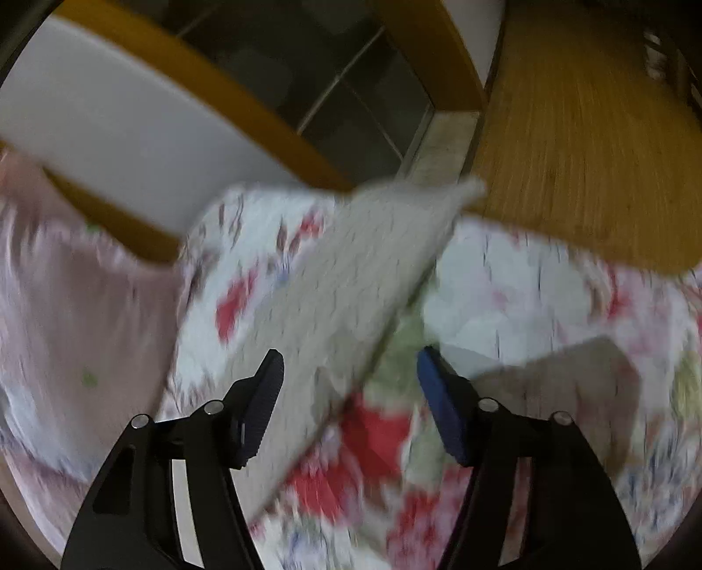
[request] How far off is point (474, 324) from whoever took this picture? Reply in plain English.
[reply] About 109 mm.
[request] How far off is point (398, 407) from whoever took this picture? Reply in plain English.
[reply] About 115 mm.
[request] How far off is point (468, 313) from whoever took this picture? Reply in plain English.
[reply] About 112 mm.
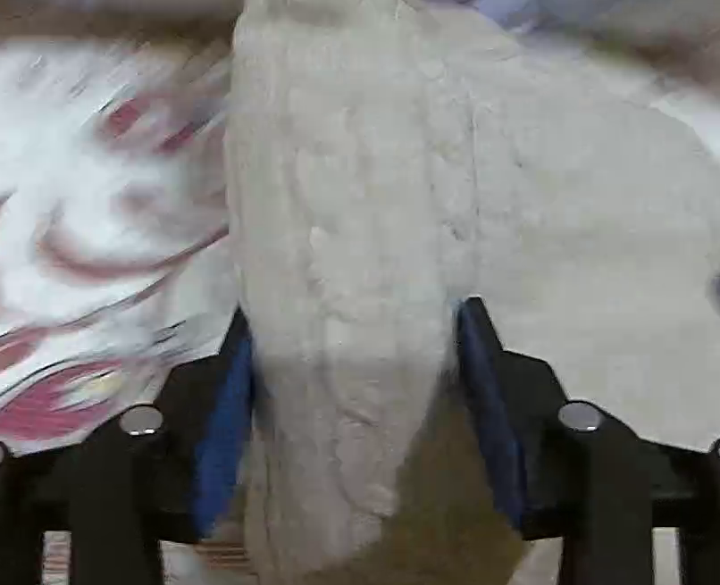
[request] How far off is point (362, 42) from whoever took this picture? Reply in plain English.
[reply] About 125 mm.
[request] How far off is point (334, 62) from whoever took this picture? Reply in plain English.
[reply] About 123 mm.
[request] How far off is point (315, 314) from whoever took this picture? Reply in plain English.
[reply] About 115 mm.
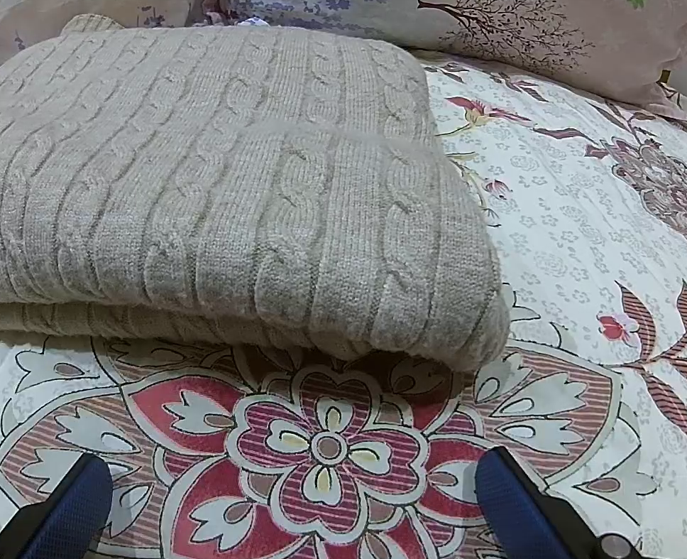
[request] How far off is point (552, 305) from whoever took this picture? Reply in plain English.
[reply] About 138 mm.
[request] How far off is point (157, 218) from whoever took this picture? Reply in plain English.
[reply] About 92 mm.
[request] How far off is point (350, 542) from whoever took this picture? Reply in plain English.
[reply] About 85 mm.
